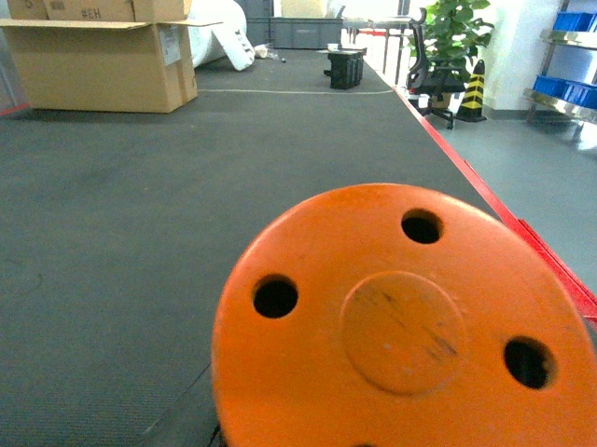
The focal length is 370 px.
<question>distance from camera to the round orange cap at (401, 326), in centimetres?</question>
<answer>Estimated at 7.6 cm.</answer>
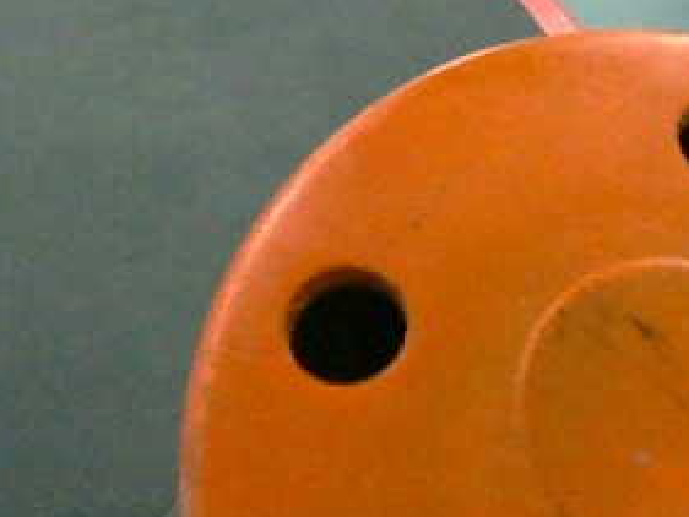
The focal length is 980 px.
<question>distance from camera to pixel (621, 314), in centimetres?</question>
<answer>Estimated at 7.2 cm.</answer>
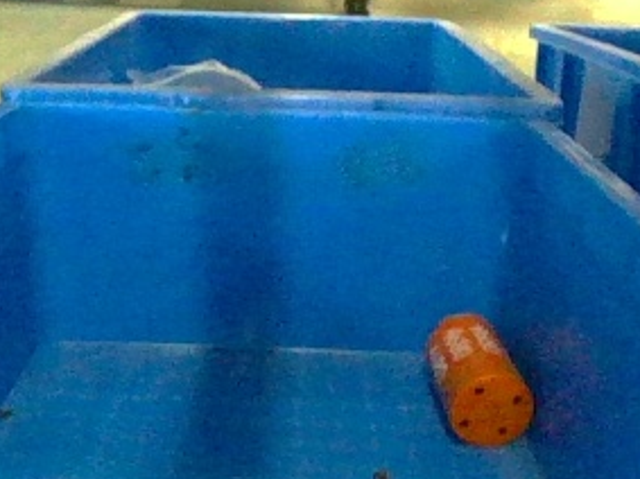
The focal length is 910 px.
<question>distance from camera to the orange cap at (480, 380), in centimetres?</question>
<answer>Estimated at 47.7 cm.</answer>
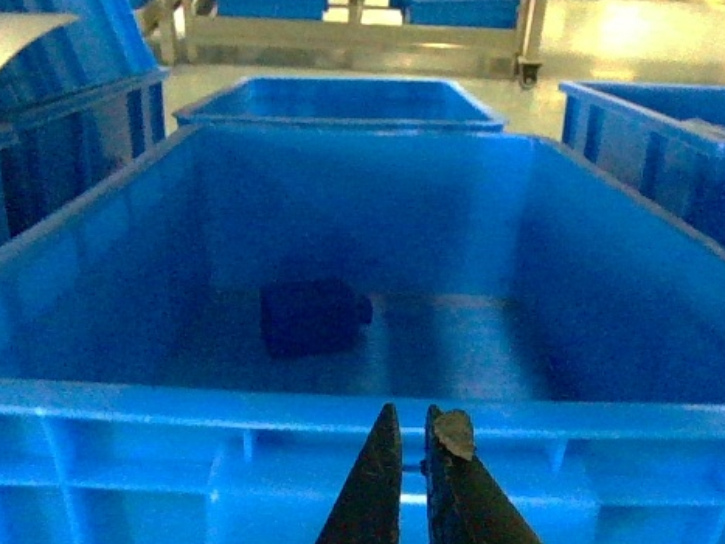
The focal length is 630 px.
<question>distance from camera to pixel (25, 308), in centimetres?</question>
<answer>Estimated at 24.9 cm.</answer>
